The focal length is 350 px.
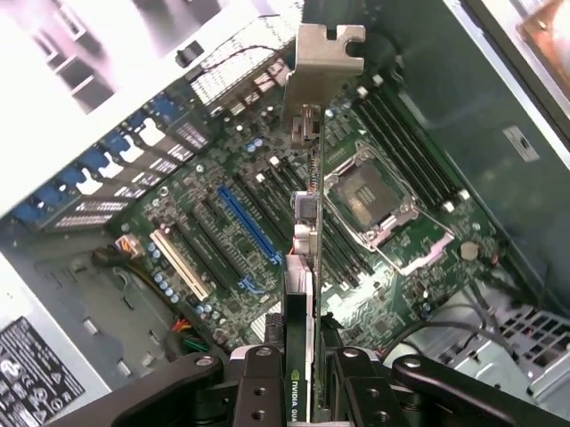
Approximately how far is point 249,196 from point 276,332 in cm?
24.0

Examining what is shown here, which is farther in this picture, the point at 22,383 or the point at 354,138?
the point at 354,138

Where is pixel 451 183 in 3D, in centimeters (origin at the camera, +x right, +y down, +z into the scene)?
(17.5, -3.6, 36.7)

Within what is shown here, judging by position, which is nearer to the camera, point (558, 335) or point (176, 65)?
point (176, 65)

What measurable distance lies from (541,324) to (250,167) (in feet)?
1.10

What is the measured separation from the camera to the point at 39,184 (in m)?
0.22

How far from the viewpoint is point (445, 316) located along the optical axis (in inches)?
14.89

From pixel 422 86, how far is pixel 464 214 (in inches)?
5.64

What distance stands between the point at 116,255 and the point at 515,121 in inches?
13.34

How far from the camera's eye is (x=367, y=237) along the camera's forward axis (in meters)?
0.37

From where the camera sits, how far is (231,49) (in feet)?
0.86

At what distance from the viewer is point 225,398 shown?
94mm

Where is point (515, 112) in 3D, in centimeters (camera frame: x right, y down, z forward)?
(15.7, -7.1, 23.5)

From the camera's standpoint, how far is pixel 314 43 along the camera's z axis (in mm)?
110

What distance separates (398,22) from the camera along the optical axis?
28.7 centimetres

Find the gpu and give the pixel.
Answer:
(305,257)

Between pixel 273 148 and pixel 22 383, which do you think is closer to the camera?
pixel 22 383

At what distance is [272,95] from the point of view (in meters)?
0.37
